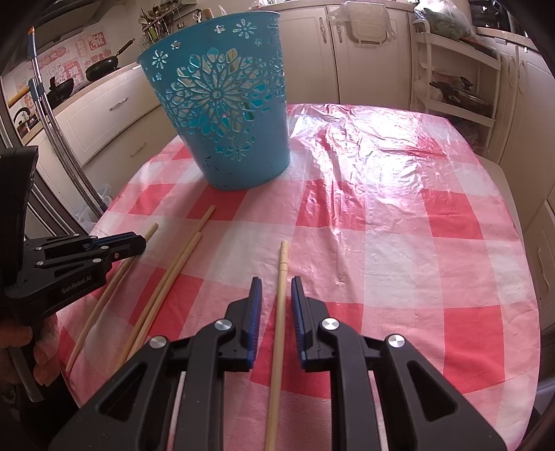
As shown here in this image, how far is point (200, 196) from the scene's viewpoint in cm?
21.7

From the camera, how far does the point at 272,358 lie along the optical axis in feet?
0.342

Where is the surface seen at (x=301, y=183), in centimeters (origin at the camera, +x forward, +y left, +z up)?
(19.7, -2.3, 4.6)

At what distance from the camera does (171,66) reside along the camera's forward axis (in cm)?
10.3

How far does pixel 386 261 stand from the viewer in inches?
5.05

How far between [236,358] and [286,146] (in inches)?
7.61

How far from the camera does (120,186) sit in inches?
38.66

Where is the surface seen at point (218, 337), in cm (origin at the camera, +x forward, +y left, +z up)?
(7.1, 2.2, -4.0)

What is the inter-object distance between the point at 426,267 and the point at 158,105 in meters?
1.574

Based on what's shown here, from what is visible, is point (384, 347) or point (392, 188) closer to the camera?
point (384, 347)

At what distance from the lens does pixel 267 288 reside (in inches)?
5.31

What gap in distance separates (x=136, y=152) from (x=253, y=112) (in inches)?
50.85

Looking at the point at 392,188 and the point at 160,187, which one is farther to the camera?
the point at 160,187

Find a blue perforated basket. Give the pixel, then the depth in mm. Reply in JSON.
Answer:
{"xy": [225, 115], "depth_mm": 143}

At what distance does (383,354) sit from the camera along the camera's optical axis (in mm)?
63

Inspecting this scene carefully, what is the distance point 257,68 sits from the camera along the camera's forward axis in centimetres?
12.5

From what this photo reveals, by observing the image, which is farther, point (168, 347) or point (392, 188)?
point (392, 188)

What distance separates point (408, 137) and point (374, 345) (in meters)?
0.261
